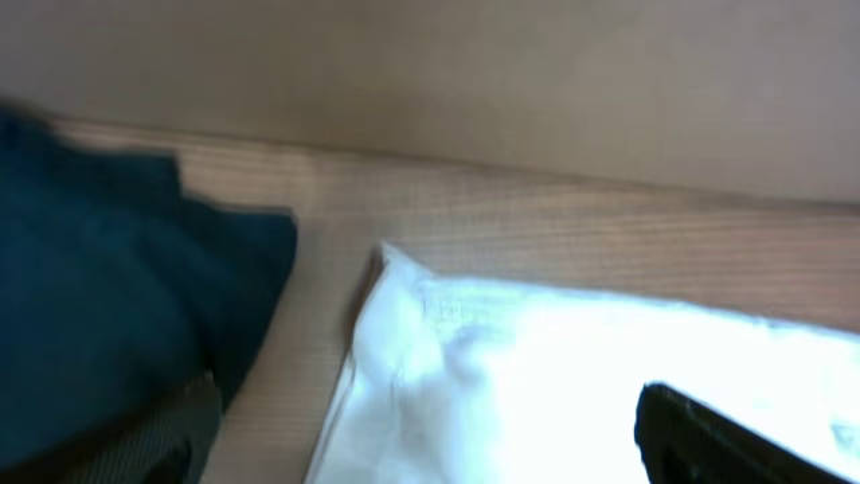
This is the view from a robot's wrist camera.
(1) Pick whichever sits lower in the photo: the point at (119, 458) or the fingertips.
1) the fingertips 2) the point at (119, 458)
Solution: 2
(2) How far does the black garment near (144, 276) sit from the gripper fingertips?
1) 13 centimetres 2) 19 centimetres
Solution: 2
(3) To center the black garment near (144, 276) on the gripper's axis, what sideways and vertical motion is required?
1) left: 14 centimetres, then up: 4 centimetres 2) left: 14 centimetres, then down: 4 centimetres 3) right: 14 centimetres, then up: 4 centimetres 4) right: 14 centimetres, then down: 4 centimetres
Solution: 2
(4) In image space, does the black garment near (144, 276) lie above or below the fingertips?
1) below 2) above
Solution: 2
